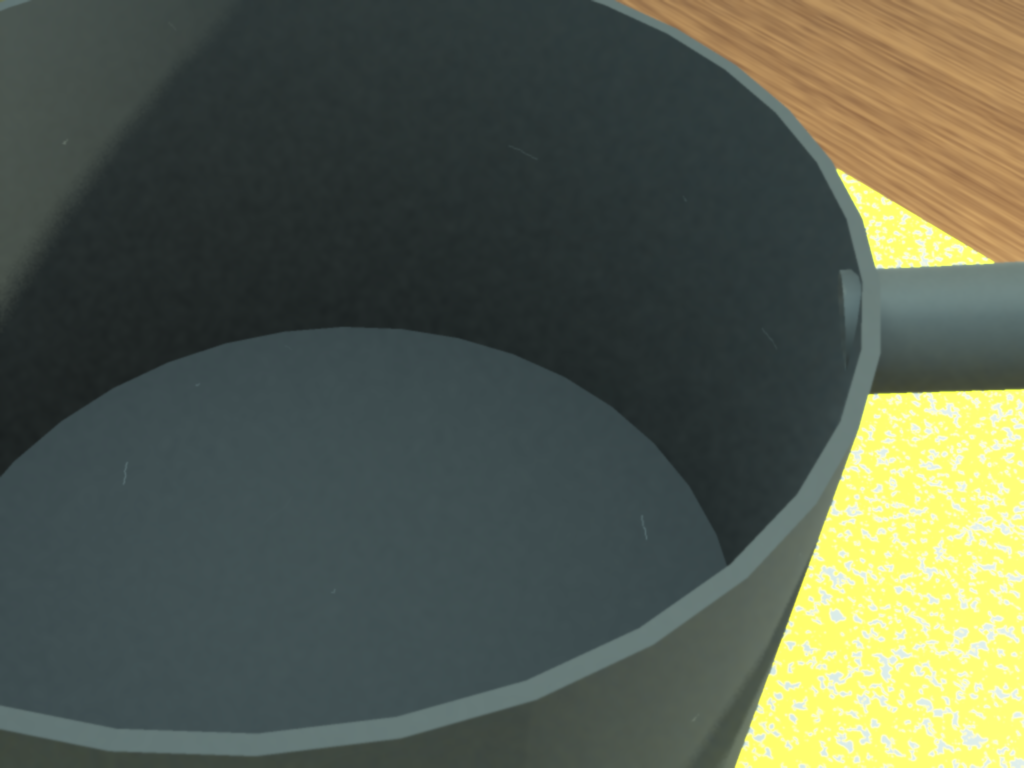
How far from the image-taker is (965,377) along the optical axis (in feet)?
0.73

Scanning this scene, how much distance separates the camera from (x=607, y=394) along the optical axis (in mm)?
354

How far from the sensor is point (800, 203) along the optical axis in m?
0.26

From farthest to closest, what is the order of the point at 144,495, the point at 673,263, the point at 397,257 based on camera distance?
the point at 397,257 > the point at 144,495 > the point at 673,263

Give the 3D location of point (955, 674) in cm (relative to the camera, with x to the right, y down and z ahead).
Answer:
(10.2, 6.7, 30.5)

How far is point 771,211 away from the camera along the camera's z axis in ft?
0.88

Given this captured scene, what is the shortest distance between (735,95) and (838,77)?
1.55 m

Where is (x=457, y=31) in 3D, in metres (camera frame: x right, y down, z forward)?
(-0.013, -0.081, 0.306)

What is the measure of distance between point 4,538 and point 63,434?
34mm

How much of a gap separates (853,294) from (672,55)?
8.1cm

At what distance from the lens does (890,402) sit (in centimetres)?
36.5

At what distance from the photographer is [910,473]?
0.35 m

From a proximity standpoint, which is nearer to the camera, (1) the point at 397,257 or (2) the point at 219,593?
(2) the point at 219,593

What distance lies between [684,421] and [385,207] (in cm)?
9.5

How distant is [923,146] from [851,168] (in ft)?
0.36

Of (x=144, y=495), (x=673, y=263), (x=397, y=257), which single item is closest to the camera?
(x=673, y=263)

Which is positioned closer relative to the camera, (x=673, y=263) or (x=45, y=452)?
(x=673, y=263)

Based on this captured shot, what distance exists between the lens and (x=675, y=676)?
186 millimetres

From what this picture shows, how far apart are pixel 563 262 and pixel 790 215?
0.09 metres

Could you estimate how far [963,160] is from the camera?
1.62m

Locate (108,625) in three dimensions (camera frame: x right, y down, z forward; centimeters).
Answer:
(-9.2, 5.5, 30.2)

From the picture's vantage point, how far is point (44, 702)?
0.29m

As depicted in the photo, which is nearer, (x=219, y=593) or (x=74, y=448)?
(x=219, y=593)
